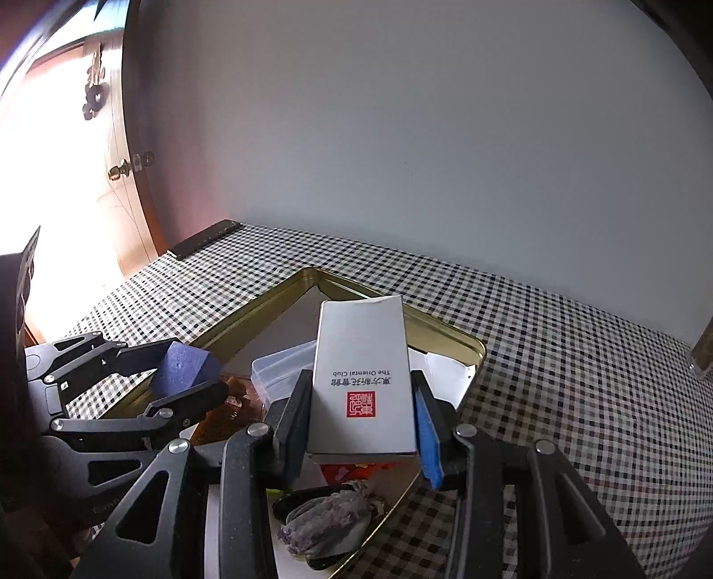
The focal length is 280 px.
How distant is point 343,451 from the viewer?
90mm

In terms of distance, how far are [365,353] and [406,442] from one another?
39 mm

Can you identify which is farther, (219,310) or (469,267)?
(469,267)

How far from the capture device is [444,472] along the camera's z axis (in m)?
0.06

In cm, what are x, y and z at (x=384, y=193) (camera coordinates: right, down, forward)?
(3.4, -16.1, 36.6)

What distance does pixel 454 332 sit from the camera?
0.20m

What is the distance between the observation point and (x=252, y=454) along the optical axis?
0.07 metres

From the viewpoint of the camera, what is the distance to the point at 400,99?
0.27m

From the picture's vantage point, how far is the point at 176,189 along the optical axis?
57.6cm

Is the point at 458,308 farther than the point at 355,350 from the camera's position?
Yes

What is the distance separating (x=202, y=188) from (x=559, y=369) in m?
0.74

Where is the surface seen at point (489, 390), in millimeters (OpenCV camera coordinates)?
(110, 72, 207)

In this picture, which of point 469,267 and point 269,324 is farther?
point 469,267

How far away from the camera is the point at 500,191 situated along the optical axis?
0.29m

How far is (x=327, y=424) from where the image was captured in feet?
0.31

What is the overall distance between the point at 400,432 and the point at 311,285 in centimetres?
21.1

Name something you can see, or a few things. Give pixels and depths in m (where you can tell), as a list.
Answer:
- white box [363,374]: 0.104 m
- grey-purple stone [325,521]: 0.091 m
- wooden door [134,165]

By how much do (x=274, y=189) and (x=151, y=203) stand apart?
0.50 meters
